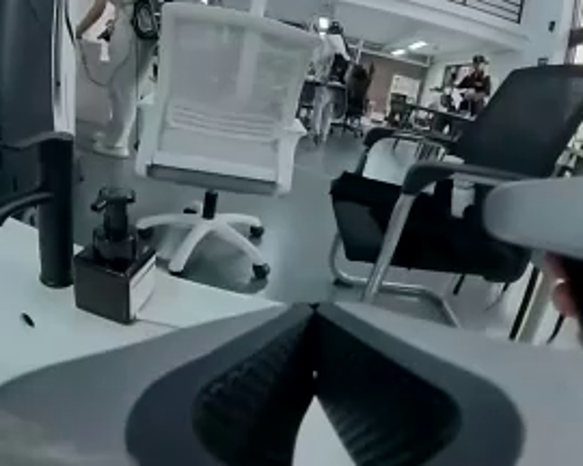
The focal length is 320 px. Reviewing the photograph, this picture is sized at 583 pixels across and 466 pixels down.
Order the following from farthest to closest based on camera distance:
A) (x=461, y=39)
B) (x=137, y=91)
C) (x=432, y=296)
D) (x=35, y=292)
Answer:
1. (x=461, y=39)
2. (x=137, y=91)
3. (x=432, y=296)
4. (x=35, y=292)

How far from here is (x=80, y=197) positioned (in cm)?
137.5

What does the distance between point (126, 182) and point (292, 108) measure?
1.154 m

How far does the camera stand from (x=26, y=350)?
274mm

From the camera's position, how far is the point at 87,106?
2210mm

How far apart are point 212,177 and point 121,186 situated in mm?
903

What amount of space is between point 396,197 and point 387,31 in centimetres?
523.6

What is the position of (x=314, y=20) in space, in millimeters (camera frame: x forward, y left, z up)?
(4681, -381, 3557)

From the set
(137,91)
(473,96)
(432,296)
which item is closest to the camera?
(432,296)

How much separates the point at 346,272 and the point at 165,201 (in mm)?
923

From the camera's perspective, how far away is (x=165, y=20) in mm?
686

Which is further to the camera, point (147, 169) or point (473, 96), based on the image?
point (473, 96)

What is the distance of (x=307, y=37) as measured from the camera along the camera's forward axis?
0.744 metres

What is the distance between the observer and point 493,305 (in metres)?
1.272

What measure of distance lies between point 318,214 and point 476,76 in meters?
3.619

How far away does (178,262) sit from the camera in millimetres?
1054

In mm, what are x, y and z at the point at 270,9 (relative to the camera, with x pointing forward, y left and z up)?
(4816, 396, 3899)

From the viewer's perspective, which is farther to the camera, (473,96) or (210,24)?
(473,96)

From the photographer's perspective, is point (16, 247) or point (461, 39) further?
point (461, 39)

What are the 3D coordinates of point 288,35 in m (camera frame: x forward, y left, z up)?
(0.732, 0.011, 0.504)

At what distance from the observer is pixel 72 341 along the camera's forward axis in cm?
29.9

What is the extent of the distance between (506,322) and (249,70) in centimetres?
131.1

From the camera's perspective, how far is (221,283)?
1.129 m
